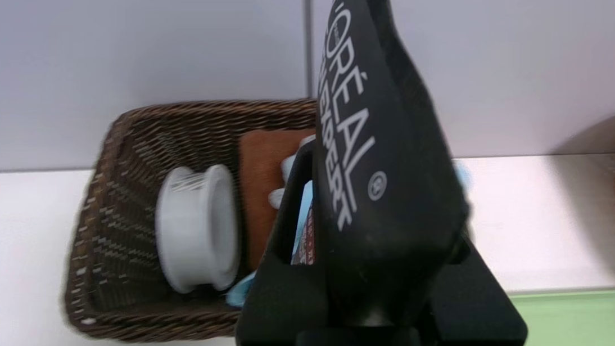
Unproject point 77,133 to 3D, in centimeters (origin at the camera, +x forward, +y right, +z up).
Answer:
(39.4, -24.7, 4.3)

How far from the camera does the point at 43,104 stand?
357 mm

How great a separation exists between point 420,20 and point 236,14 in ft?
0.489

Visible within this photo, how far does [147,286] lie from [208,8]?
0.250 meters

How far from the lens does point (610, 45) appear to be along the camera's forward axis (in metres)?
0.312

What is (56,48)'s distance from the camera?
0.306 metres

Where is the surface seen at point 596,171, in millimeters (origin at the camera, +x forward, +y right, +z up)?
(416, 345, 2)

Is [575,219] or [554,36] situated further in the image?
[575,219]

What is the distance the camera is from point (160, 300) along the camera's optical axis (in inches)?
13.53

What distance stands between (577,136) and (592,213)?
0.295 ft

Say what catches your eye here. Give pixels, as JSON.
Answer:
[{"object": "black tube", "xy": [381, 156]}]

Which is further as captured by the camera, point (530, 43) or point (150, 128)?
point (150, 128)

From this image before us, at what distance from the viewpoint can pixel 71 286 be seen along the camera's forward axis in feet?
0.897

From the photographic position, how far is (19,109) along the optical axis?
36.1 cm

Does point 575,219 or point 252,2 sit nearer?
point 252,2

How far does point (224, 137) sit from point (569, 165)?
405mm

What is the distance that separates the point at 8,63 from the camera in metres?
0.317

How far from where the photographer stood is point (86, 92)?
346 mm
